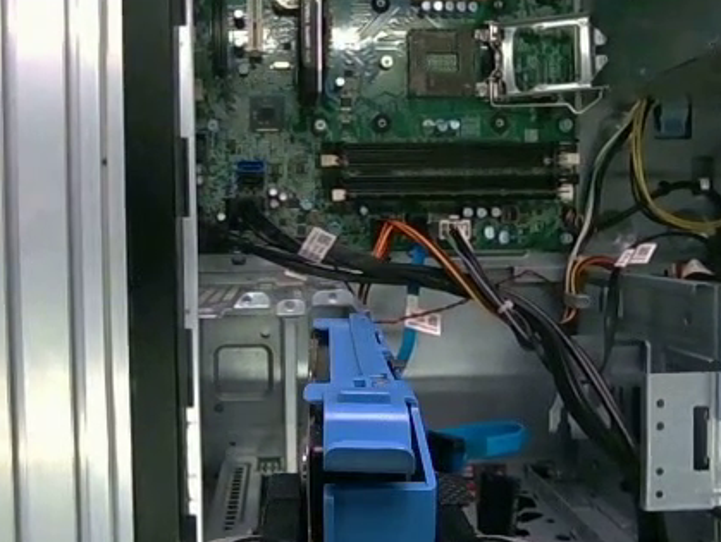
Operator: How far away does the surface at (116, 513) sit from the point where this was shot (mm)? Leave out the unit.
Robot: 441
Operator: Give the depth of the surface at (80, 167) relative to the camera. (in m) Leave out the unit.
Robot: 0.424
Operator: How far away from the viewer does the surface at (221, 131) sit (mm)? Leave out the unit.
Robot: 413
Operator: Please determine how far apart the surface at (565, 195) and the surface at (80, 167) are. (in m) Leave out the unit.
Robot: 0.308
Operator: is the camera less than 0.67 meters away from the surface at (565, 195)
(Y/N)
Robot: Y
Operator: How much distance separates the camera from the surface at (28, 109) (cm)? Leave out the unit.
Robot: 41.8
